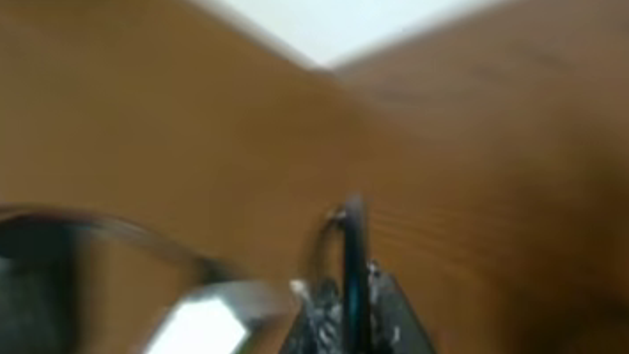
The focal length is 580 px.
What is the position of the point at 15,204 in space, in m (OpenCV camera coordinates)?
(-0.467, 0.041, 0.925)

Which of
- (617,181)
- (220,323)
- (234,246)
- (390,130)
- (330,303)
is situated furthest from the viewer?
(234,246)

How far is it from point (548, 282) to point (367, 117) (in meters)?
0.453

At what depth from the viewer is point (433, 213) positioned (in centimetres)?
58.6

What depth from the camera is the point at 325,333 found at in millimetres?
82

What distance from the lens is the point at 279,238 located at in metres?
0.906

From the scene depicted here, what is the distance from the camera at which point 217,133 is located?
3.433 feet

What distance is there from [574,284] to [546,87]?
0.202 m

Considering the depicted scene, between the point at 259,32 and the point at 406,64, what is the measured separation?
0.367 meters

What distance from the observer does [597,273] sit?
0.390 meters

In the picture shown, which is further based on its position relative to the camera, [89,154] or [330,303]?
[89,154]

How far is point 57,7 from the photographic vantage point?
3.105 feet

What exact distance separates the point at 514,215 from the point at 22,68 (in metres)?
0.804

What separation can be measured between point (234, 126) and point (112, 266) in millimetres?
313

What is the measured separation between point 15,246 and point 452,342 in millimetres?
340

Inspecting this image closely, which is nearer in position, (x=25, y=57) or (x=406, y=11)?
(x=406, y=11)

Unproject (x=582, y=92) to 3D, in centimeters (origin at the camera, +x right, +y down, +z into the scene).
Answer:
(23.0, -7.2, 47.9)

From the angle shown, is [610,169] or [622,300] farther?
[610,169]

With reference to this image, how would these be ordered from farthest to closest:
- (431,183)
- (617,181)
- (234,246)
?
1. (234,246)
2. (431,183)
3. (617,181)

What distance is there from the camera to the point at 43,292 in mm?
272

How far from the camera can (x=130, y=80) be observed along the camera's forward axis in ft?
3.243

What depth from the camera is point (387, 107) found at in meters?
0.798

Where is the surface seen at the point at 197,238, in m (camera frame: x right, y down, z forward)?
(-0.202, 0.105, 1.030)
